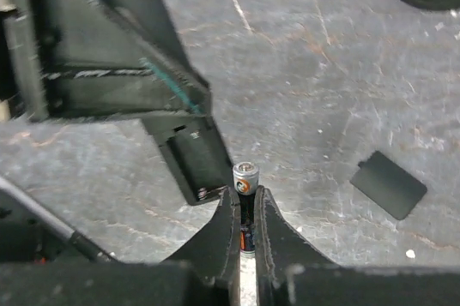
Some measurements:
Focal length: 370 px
Q: Can you estimate how wide the small black back cover at 382,180 actually is? Use a full sentence.
A: The real-world width of the small black back cover at 382,180 is close to 0.037 m.
Q: What's the z-distance of the small black back cover at 382,180 from the camera? Use a full sentence.
A: The distance between the lens and the small black back cover at 382,180 is 0.329 m.
Q: From the image, estimate how long the small black back cover at 382,180 really is. Use a full sentence.
A: The real-world length of the small black back cover at 382,180 comes to approximately 0.058 m.
